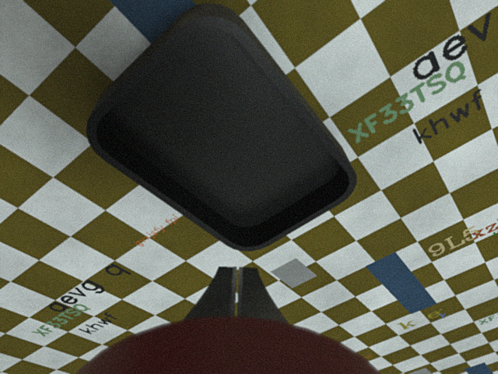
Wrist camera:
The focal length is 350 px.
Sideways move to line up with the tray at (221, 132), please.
Left: 1.0 cm.

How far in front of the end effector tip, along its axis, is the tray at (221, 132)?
8.3 cm.

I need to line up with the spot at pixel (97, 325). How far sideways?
Left: 13.0 cm.

